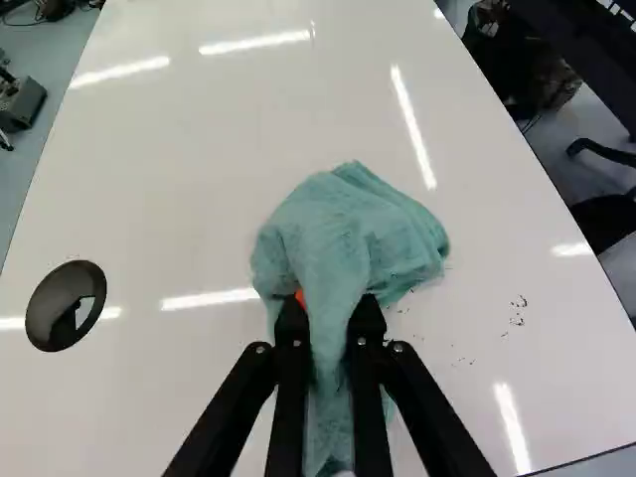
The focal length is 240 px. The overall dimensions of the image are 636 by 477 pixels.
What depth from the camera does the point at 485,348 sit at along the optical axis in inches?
7.45

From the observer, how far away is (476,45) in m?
0.99

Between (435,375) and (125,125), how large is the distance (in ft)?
1.46

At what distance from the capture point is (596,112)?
1.22 m

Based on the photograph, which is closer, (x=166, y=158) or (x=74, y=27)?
(x=166, y=158)

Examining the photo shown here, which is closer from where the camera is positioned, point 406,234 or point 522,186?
point 406,234

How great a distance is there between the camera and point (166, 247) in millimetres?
237

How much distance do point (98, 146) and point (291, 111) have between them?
24.5 centimetres

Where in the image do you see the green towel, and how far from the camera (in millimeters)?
(344,238), 143 millimeters

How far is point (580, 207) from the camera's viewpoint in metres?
0.82

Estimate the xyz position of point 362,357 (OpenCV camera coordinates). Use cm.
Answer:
(1.7, 5.5, 11.8)

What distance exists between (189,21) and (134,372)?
1.708 feet

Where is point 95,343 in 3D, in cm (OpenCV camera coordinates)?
(-20.8, 8.5, 20.7)

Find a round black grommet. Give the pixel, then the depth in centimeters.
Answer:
(67, 306), 21.8 centimeters

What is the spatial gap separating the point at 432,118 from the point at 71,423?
459 millimetres

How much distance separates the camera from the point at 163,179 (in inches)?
10.49

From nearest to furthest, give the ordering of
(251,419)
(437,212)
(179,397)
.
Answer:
(251,419)
(179,397)
(437,212)

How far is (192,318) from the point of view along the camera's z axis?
8.28 inches

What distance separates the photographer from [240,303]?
8.38 inches
